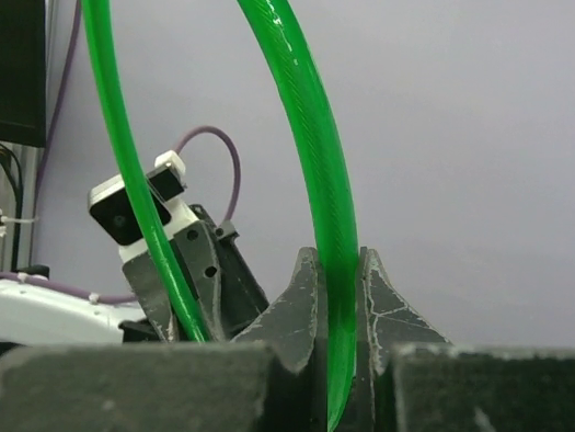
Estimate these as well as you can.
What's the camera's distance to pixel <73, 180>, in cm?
74.6 centimetres
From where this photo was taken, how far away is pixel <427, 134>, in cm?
75.0 centimetres
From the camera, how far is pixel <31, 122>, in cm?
60.5 centimetres
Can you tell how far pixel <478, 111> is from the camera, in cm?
74.5 centimetres
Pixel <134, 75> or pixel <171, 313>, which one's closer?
pixel <171, 313>
